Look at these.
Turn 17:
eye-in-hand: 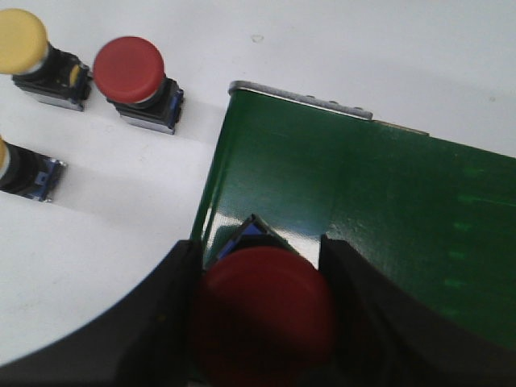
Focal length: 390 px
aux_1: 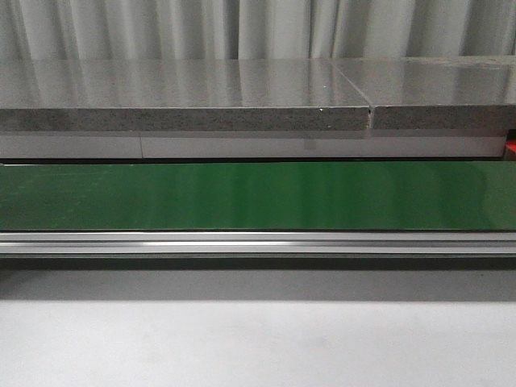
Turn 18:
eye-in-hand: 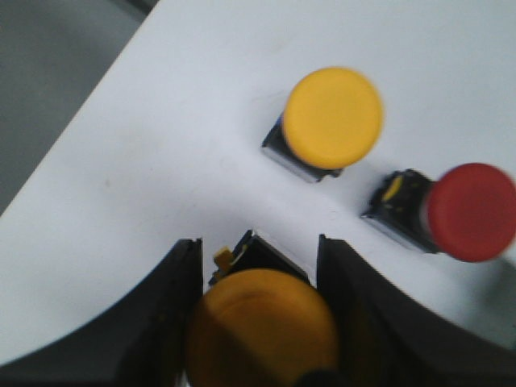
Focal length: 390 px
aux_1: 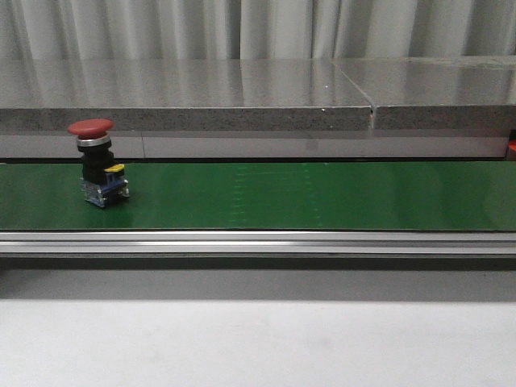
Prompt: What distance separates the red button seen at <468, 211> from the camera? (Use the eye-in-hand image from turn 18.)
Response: Roughly 14.7 cm from the viewpoint.

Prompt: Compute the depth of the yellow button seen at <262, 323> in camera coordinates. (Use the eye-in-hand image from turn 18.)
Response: Approximately 9.7 cm.

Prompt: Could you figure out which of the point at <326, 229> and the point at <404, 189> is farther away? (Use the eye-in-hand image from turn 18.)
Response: The farther one is the point at <326, 229>.

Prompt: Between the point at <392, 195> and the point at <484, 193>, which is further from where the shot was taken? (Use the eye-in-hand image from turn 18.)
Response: I think the point at <392, 195>.

